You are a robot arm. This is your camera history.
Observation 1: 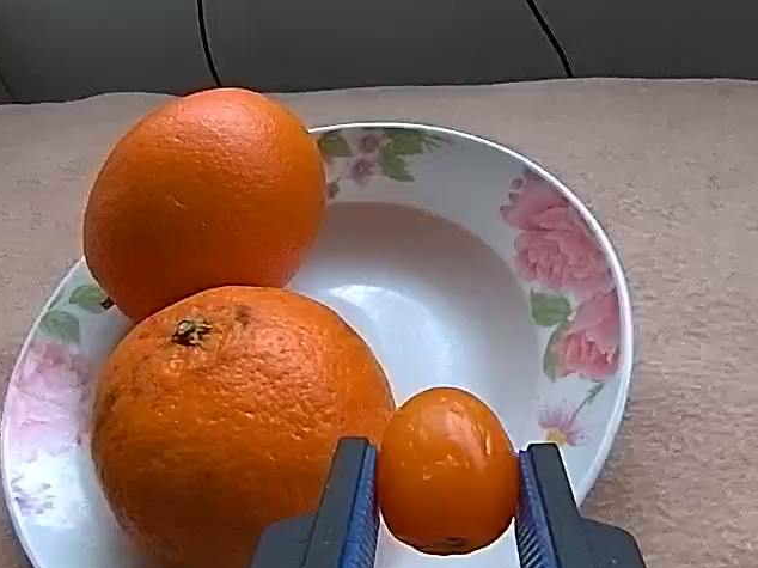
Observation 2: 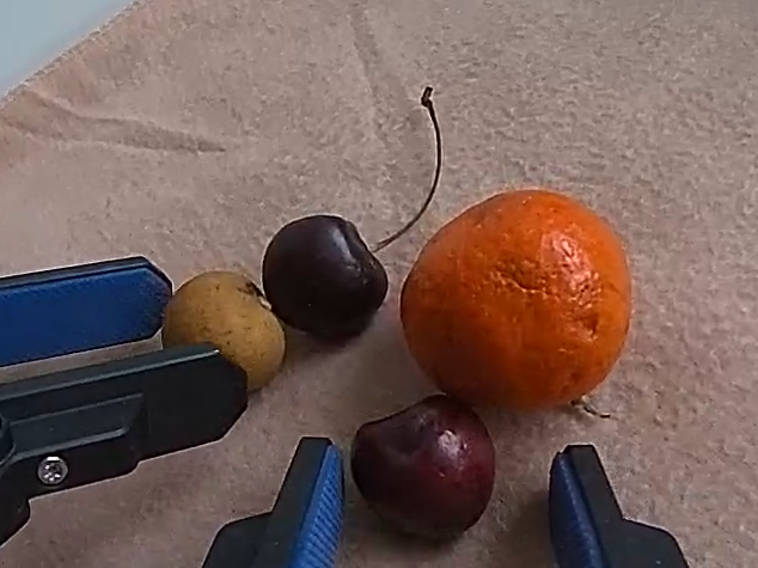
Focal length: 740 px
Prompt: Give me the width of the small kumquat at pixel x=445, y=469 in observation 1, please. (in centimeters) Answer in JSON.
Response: {"estimate_cm": 2}

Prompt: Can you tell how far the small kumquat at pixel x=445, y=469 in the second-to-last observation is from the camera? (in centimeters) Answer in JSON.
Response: {"estimate_cm": 11}

